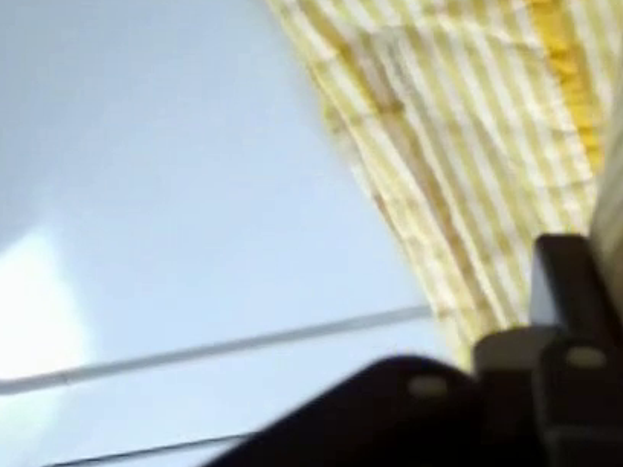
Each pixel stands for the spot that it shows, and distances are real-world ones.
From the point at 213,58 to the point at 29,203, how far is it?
0.314ft

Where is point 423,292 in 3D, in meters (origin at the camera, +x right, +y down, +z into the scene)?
(0.040, 0.021, 0.401)

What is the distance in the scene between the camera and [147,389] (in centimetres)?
44.7

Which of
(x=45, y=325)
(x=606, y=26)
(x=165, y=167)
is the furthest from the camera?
(x=45, y=325)

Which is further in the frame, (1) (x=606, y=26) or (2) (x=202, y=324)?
(2) (x=202, y=324)

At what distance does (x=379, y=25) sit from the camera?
367 mm

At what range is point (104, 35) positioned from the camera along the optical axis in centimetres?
39.3

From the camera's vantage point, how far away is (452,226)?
1.272ft

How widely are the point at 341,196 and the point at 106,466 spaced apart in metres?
0.159

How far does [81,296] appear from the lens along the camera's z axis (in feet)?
1.434

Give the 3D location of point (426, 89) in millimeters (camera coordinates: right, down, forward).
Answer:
(39, -49, 372)

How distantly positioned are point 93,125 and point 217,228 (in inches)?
2.27

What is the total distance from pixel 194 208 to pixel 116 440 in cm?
11.1

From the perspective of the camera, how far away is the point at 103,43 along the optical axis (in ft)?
1.294

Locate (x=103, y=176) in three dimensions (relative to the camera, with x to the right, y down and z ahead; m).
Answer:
(-0.076, -0.021, 0.415)

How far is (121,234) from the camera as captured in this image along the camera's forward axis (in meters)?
0.423

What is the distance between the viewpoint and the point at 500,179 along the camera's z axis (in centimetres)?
37.9

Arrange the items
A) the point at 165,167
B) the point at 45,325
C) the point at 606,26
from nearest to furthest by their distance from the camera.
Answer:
the point at 606,26, the point at 165,167, the point at 45,325

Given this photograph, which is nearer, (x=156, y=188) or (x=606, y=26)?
(x=606, y=26)

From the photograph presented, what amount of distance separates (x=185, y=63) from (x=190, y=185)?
0.150ft

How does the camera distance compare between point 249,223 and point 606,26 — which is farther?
point 249,223

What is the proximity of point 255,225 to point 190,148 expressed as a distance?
0.119 ft

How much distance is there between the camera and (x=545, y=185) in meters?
0.374
